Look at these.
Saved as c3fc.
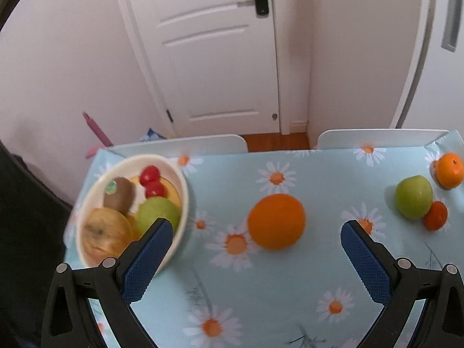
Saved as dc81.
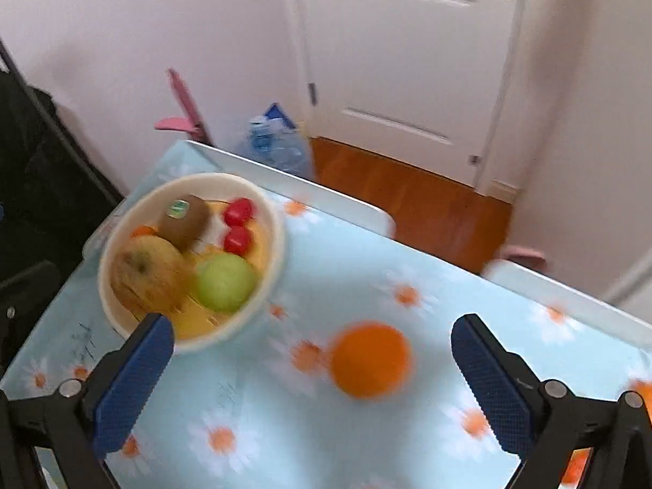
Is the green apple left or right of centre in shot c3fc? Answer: Right.
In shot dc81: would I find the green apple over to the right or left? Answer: Left.
